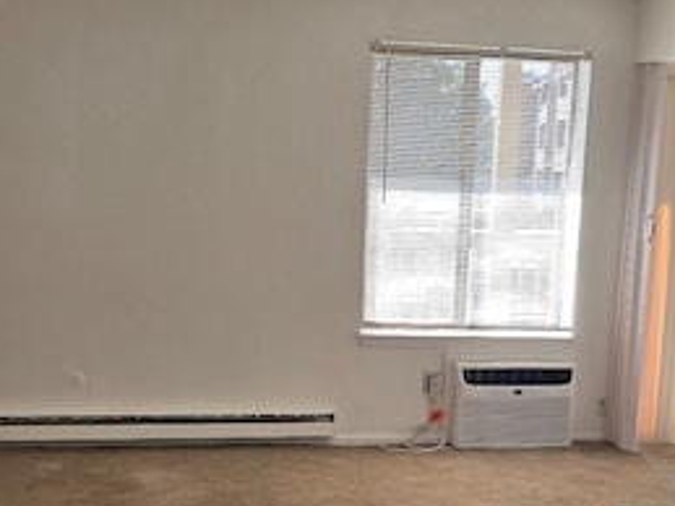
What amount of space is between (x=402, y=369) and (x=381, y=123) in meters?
1.31

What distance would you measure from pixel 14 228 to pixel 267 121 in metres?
1.37

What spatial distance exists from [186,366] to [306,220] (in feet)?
3.24

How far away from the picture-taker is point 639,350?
5698 millimetres

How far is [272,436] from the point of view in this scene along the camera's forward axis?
559cm

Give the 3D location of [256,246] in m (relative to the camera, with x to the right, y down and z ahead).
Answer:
(-0.42, -0.02, 5.57)

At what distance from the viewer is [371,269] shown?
5731 mm

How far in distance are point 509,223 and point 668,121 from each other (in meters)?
1.02

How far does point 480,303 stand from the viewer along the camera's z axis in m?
5.83

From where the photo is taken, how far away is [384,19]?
560cm

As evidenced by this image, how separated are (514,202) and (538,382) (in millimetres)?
986

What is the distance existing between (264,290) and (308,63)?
1.18 meters

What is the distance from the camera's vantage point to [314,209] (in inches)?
221

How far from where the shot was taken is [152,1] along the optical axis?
540cm

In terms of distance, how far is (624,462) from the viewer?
5.50m

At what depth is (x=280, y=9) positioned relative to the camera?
551 centimetres

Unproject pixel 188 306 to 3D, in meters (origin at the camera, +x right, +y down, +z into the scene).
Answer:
(-0.77, 0.28, 5.53)

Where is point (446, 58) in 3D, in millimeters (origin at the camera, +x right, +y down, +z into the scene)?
(577, -1001, 5681)
